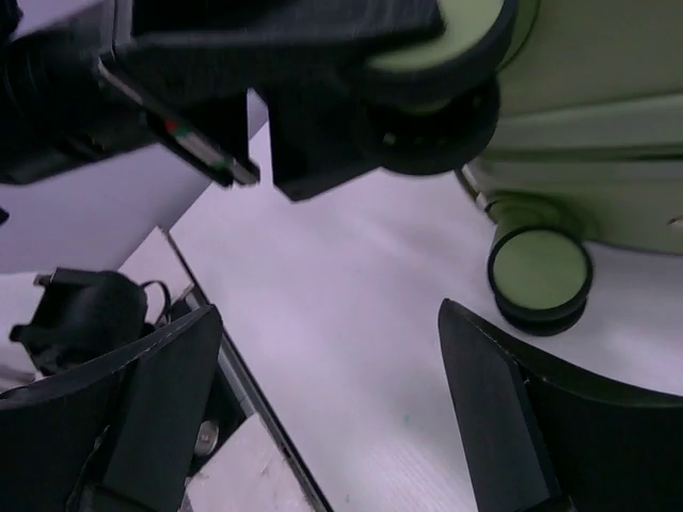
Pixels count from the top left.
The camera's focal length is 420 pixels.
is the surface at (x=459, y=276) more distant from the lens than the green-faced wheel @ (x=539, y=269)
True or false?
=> true
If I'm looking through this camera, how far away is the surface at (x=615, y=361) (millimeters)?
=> approximately 231 mm
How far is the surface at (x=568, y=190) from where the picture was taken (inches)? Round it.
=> approximately 9 in
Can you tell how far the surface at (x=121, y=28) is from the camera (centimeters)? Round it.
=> approximately 11 cm
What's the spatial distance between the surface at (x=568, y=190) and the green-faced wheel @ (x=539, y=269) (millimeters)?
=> approximately 46 mm
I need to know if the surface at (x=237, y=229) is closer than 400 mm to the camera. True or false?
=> false
